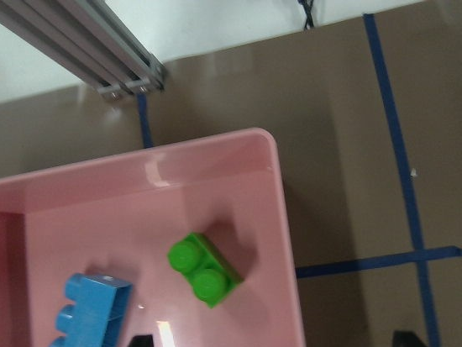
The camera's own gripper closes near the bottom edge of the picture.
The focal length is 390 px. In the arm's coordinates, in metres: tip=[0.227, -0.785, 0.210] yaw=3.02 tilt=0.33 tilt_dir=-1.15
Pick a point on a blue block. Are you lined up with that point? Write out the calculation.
Blue block: at (91, 323)
Going straight down, the gripper lands at: (289, 316)
Offset right in the picture ~ -0.185 m
Offset up in the picture ~ -0.014 m
Picture right, in the arm's axes = (cos(yaw), sin(yaw)) = (cos(3.02), sin(3.02)) = (-0.993, 0.121)
Picture up, in the arm's axes = (-sin(yaw), cos(yaw)) = (-0.121, -0.993)
Move = offset right * picture right + offset up * picture up = -0.185 * (-0.993, 0.121) + (-0.014) * (-0.121, -0.993) = (0.185, -0.008) m
Goal = tip + move = (0.227, -0.785) + (0.185, -0.008) = (0.412, -0.793) m
Distance to move = sqrt(0.185**2 + (-0.008)**2) = 0.185 m
Lined up (within 0.02 m)? 0.185 >= 0.02, so no
